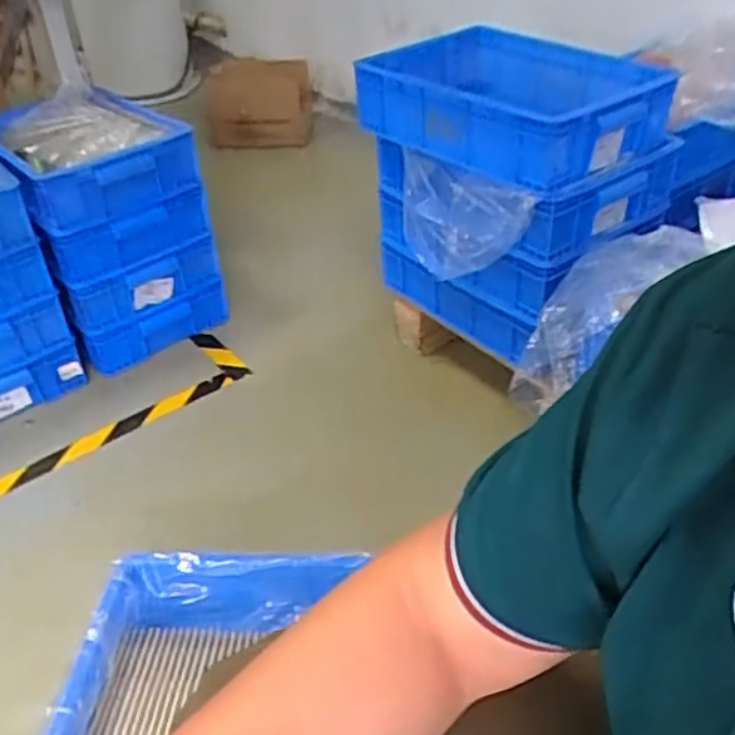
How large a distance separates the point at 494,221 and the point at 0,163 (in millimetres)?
792

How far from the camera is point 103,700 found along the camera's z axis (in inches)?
33.27

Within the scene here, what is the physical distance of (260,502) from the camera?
1.484 metres

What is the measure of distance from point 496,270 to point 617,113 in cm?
26.6

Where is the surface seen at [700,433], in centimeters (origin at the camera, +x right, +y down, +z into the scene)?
(11.2, 2.2, 25.0)

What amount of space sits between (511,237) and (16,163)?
0.799m

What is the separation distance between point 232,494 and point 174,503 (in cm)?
11.8

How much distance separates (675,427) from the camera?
0.847 ft

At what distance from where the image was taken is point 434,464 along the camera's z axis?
1.617m

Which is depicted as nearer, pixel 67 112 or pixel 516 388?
pixel 516 388

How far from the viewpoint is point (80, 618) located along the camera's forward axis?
1299 millimetres

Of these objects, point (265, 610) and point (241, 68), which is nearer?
point (265, 610)

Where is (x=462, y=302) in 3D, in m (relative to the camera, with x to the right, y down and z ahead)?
(0.157, -0.107, 1.236)

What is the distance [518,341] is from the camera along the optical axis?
1152 mm

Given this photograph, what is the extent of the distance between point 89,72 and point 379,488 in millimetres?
1417

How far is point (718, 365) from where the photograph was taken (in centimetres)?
25.1

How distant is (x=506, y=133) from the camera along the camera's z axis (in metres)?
1.030

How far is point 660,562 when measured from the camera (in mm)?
261

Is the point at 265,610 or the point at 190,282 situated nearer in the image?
the point at 265,610

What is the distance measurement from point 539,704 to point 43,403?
1158 millimetres

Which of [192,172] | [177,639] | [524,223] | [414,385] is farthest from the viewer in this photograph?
[414,385]

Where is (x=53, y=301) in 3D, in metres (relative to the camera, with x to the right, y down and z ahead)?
(-0.535, -0.112, 1.266)

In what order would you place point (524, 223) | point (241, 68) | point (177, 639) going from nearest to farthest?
point (177, 639) < point (524, 223) < point (241, 68)
